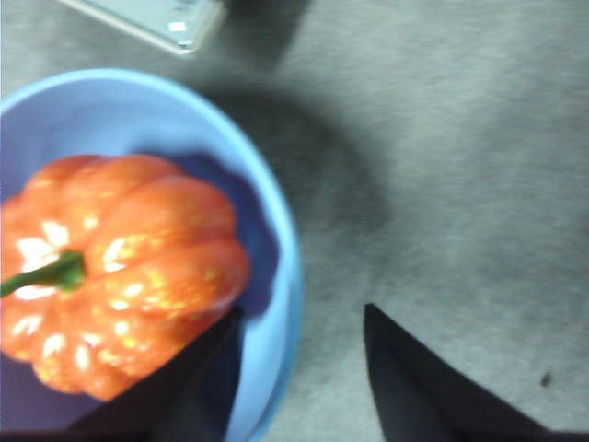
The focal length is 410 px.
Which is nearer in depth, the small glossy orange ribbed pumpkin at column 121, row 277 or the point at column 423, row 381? the point at column 423, row 381
